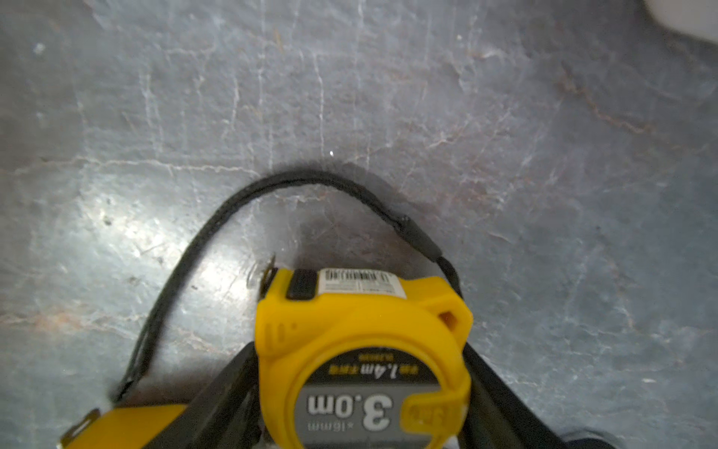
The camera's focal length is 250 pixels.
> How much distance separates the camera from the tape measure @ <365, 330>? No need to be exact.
63mm.
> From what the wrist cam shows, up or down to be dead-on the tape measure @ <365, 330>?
Up.
